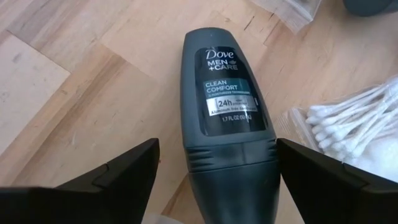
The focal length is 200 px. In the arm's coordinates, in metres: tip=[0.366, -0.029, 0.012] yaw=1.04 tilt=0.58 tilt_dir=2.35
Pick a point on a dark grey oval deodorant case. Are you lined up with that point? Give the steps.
Dark grey oval deodorant case: pixel (229, 118)
Spot straight below the gripper: (219, 148)
Gap right in the image: about 0.000 m
Gap up in the image: about 0.013 m
Image right, in the arm's axes = (cos(yaw), sin(yaw)) = (cos(1.04), sin(1.04)) = (0.506, 0.862)
Image up, in the arm's axes = (-sin(yaw), cos(yaw)) = (-0.862, 0.506)
Move = gap right * image right + gap up * image up = 0.000 * (0.506, 0.862) + 0.013 * (-0.862, 0.506) = (-0.011, 0.007) m
Goal = tip + move = (0.366, -0.029) + (-0.011, 0.007) = (0.355, -0.022) m
Length of the move = sqrt((-0.011)^2 + 0.007^2) = 0.013 m
Lined up (within 0.02 m)? 0.013 < 0.02, so yes
